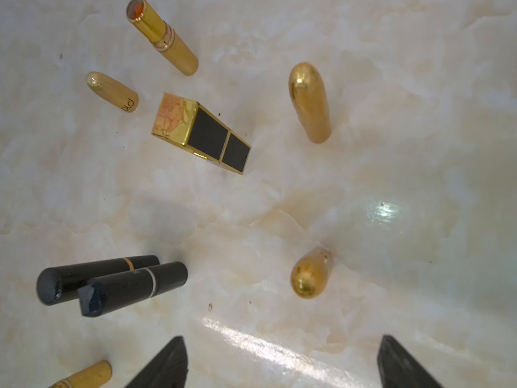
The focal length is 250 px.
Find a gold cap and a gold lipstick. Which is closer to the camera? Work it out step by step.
Gold cap: pixel (108, 87), depth: about 20.5 cm
Gold lipstick: pixel (306, 89), depth: about 12.3 cm
Comparison: 12.3 < 20.5
Closer: gold lipstick
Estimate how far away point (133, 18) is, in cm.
16.4
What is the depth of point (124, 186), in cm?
23.0
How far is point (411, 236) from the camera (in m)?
0.17
